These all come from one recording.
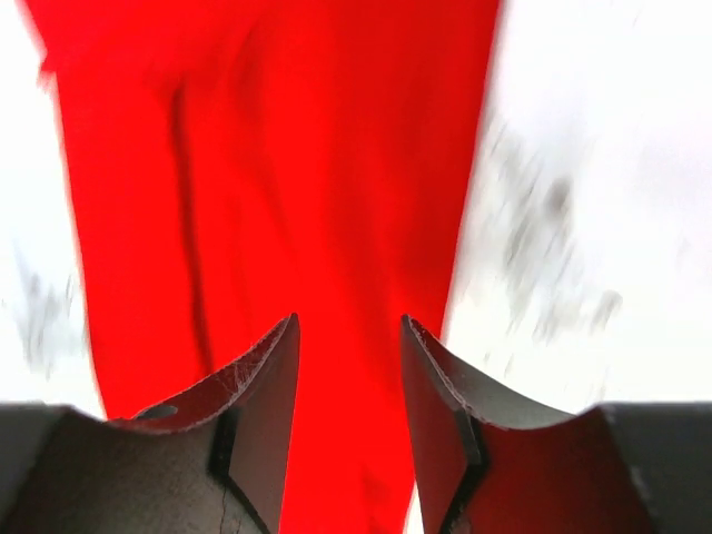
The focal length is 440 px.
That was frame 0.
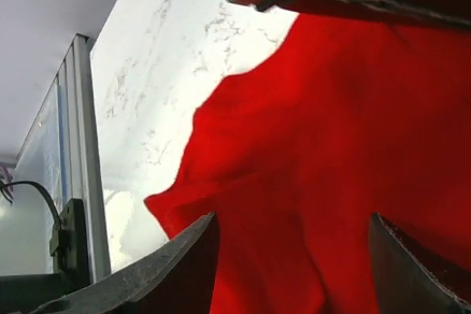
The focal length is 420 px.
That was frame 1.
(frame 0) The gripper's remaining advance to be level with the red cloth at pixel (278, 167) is 8.6 centimetres.
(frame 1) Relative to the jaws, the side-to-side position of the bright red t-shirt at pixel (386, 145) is 3.5 centimetres right.
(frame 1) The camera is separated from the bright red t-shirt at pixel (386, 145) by 15.5 centimetres.
